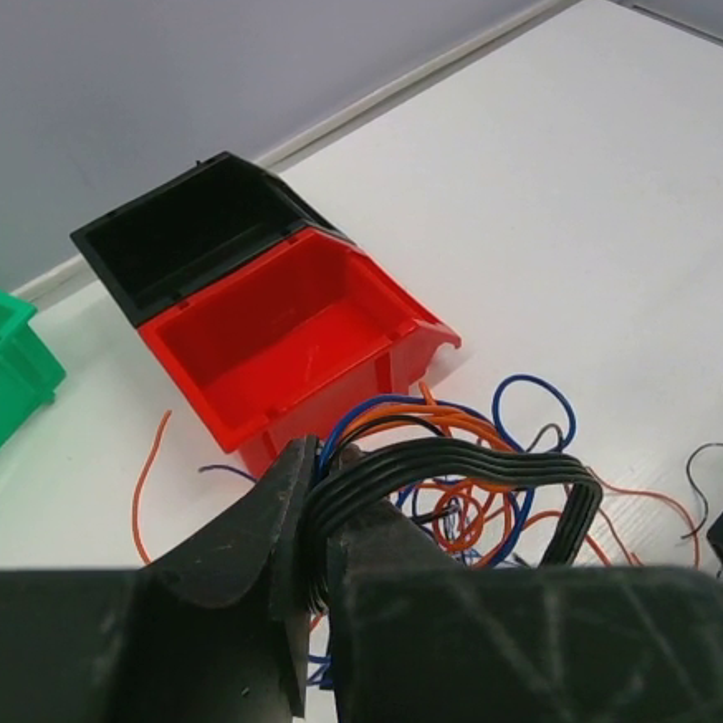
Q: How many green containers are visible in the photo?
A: There is one green container, partly visible at the left edge.
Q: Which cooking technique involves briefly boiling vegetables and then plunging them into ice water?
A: Blanching
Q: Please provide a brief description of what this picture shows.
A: A dark gripper holds a flat black cable above tangled blue and orange wires on a white surface, with black, red and green plastic bins nearby.
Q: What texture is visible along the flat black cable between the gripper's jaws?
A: Parallel lengthwise ridges
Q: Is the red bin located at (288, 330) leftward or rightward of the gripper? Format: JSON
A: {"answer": "left"}
